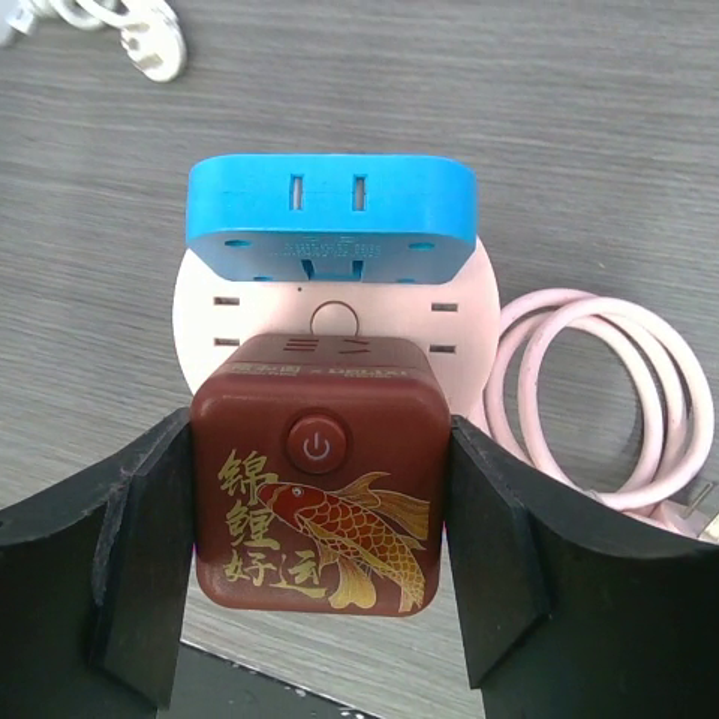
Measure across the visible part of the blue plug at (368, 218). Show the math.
Real size ≈ 6.1 cm
Edge pixels: (186, 217), (477, 220)
Size in the image = √((477 − 186)² + (220 − 217)²) = 291 px
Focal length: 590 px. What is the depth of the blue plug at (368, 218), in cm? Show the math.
Distance = focal length × real size / size in the image = 590 × 6.1 / 291 = 12.4 cm
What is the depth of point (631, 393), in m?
0.26
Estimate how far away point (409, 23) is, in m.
0.28
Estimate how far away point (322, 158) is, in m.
0.12
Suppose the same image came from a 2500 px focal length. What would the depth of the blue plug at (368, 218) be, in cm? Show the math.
Distance = focal length × real size / size in the image = 2500 × 6.1 / 291 = 52.4 cm
